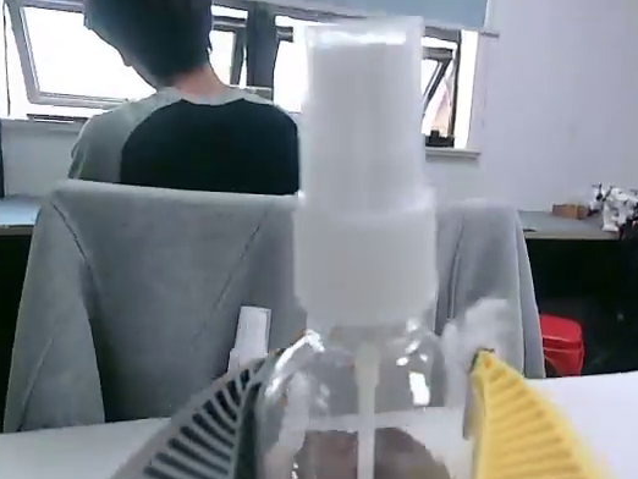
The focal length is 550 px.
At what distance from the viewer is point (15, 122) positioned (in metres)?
1.823

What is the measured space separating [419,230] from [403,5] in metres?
2.210

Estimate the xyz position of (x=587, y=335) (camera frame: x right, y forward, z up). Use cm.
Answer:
(99.2, 199.0, -35.5)

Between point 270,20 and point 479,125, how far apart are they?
93.1 cm

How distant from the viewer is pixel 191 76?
94.1 centimetres

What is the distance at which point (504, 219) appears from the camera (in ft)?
1.866

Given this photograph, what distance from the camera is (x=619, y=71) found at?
93.17 inches

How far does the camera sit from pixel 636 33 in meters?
2.357

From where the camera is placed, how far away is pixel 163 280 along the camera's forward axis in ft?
1.579

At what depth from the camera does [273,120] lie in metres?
0.920

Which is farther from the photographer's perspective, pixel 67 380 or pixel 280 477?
pixel 67 380

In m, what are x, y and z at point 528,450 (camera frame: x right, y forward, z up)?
(0.044, 0.113, -0.044)

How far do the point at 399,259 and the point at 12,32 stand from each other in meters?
2.122

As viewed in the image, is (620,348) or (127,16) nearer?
(127,16)

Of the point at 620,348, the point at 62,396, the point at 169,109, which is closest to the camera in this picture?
the point at 62,396

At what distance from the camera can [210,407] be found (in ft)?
0.425

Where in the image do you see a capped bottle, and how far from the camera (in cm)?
(367, 263), 11.6 cm

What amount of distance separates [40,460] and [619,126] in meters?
2.598
